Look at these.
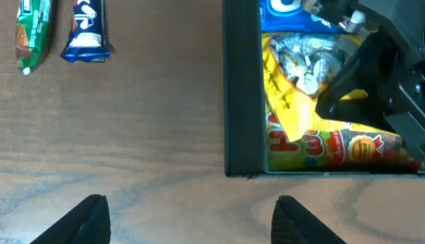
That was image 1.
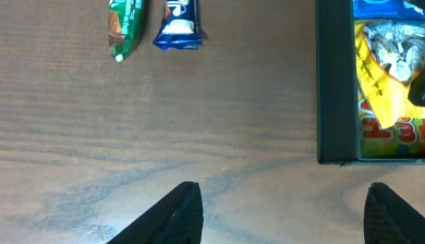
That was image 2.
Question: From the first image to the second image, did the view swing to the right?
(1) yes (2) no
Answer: 2

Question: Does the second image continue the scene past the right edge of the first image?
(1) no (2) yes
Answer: 1

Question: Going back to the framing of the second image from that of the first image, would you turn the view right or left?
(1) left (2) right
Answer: 1

